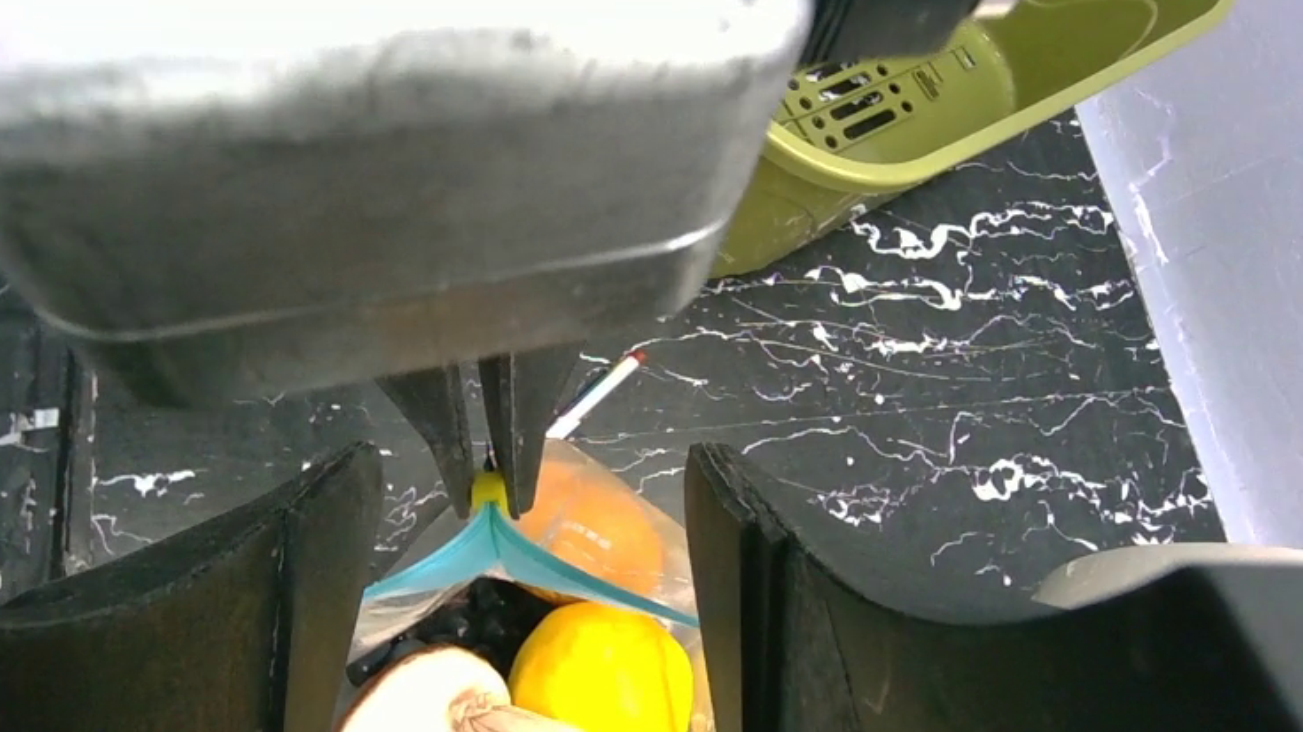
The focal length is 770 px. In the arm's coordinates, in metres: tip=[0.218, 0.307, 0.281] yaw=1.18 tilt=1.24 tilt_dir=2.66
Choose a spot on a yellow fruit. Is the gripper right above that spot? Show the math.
Yellow fruit: pixel (601, 674)
Spot straight below the gripper: (504, 483)
Offset right in the image ≈ 0.060 m
Offset up in the image ≈ -0.045 m
Image right, in the arm's axes = (cos(yaw), sin(yaw)) = (cos(1.18), sin(1.18)) = (0.381, 0.925)
Image up, in the arm's axes = (-sin(yaw), cos(yaw)) = (-0.925, 0.381)
Move = offset right · image right + offset up · image up = 0.060 · (0.381, 0.925) + (-0.045) · (-0.925, 0.381) = (0.064, 0.038) m
Target = tip + move = (0.218, 0.307) + (0.064, 0.038) = (0.282, 0.345) m
Length of the move = √(0.064² + 0.038²) = 0.074 m
Lined up (within 0.02 m)? 0.074 ≥ 0.02, so no
